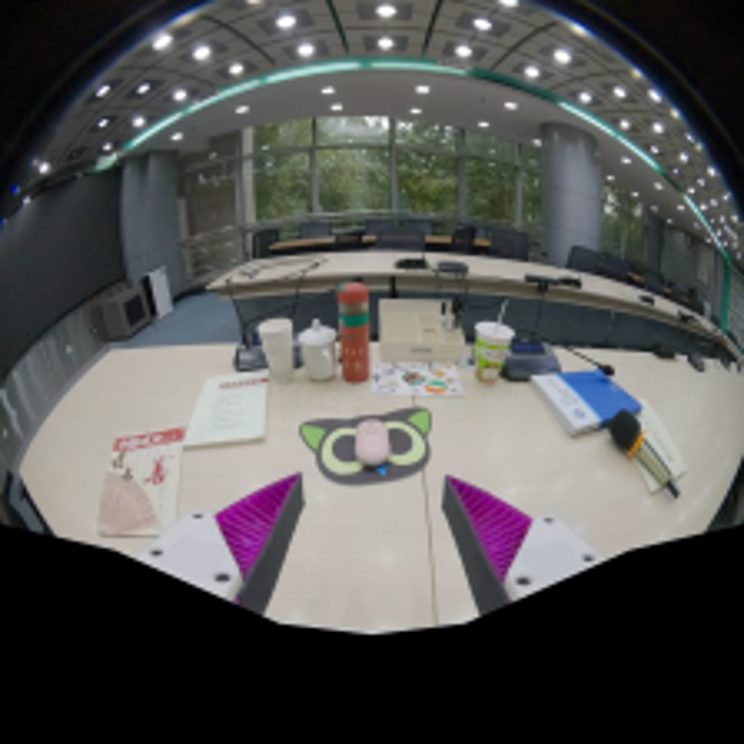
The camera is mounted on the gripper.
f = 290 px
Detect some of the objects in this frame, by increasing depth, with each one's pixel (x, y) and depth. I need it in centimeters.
pink computer mouse: [370, 436], 46.9 cm
cat face mouse pad: [330, 440], 51.3 cm
blue book: [582, 400], 54.3 cm
red thermos bottle: [353, 297], 57.7 cm
pale green booklet: [230, 406], 57.9 cm
white paper cup: [493, 340], 58.5 cm
white lidded mug: [277, 333], 60.1 cm
white lidded mug: [317, 343], 61.9 cm
colorful sticker sheet: [440, 380], 67.8 cm
beige box: [410, 330], 76.7 cm

